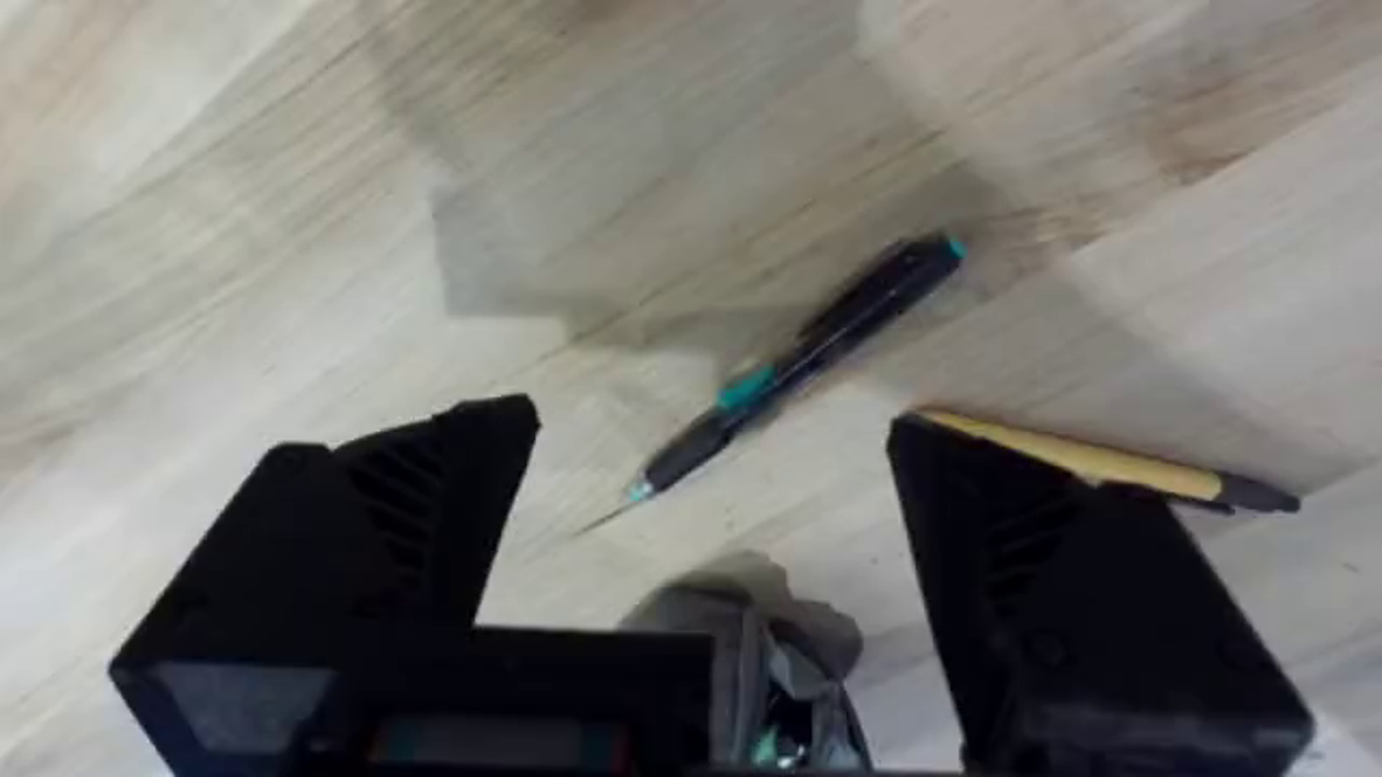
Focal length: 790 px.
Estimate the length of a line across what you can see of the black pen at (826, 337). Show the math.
Actual size: about 14.6 cm
Opposite edges: (625, 502), (949, 237)
Size in pixels = sqrt((949 - 625)^2 + (502 - 237)^2) = 419 px
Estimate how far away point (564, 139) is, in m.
0.226
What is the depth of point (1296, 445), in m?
0.283
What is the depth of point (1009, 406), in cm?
27.3
